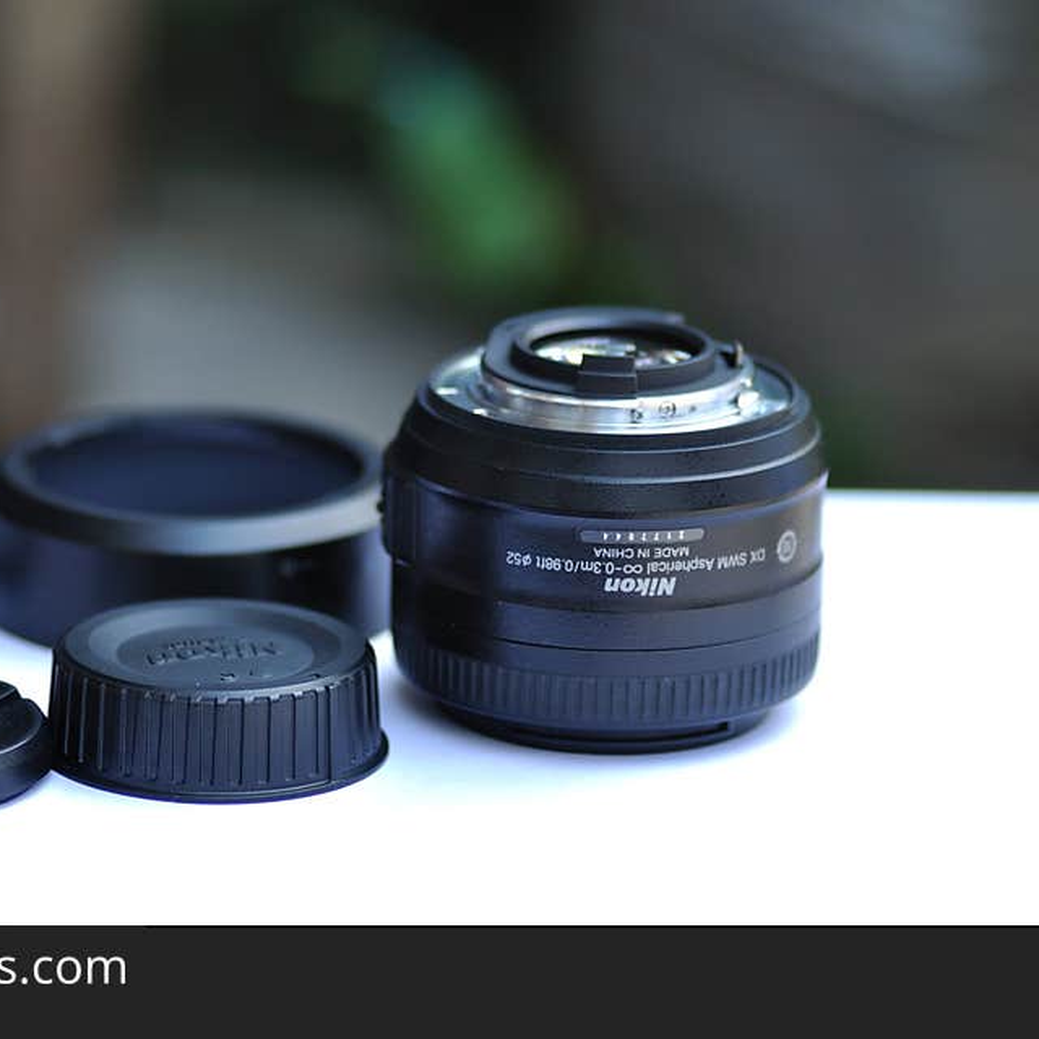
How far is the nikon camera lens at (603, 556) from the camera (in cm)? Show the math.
Edges: (379, 517), (821, 517)
Actual span ≈ 6.7 cm
Span in pixels = 821 − 379 = 442 px
Focal length ≈ 4140 px
Depth = focal length × actual span ÷ span in pixels = 4140 × 6.7 ÷ 442 = 62.8 cm
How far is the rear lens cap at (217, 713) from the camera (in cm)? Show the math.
Edges: (49, 701), (381, 701)
Actual span ≈ 5.0 cm
Span in pixels = 381 − 49 = 332 px
Depth = focal length × actual span ÷ span in pixels = 4140 × 5.0 ÷ 332 = 62.3 cm
